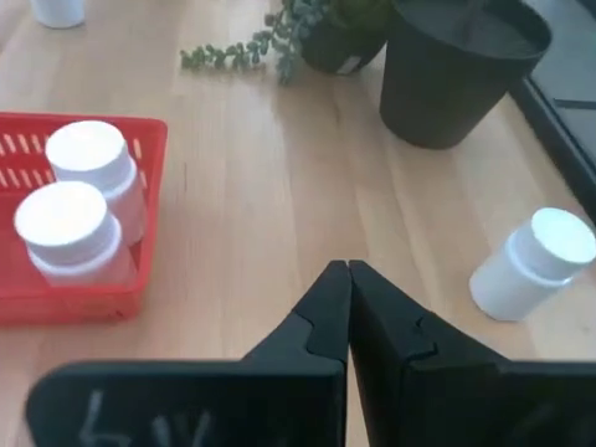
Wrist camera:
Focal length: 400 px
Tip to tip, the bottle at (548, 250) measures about 76 mm.
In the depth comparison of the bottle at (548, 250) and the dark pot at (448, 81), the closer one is the bottle.
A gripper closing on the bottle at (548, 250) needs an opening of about 37 mm.
